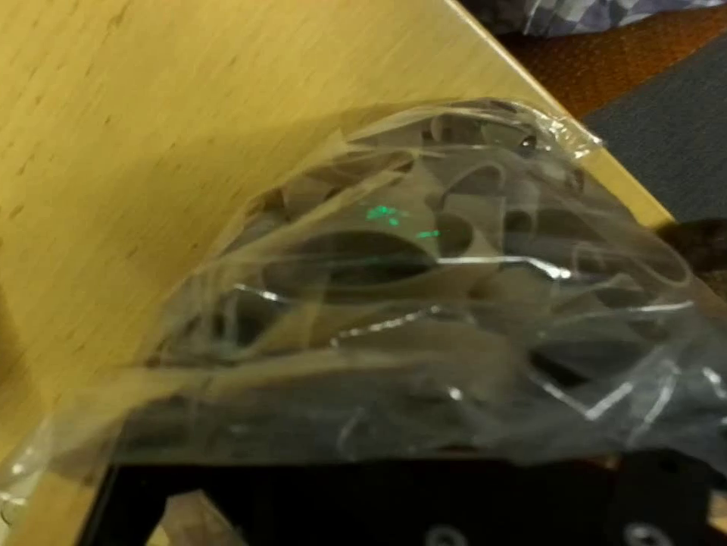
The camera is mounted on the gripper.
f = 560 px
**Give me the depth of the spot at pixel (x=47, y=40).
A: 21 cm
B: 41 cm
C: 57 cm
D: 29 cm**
A: 21 cm

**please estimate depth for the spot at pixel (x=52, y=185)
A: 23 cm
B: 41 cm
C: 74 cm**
A: 23 cm

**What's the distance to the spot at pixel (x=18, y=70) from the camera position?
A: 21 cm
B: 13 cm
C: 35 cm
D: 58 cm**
A: 21 cm

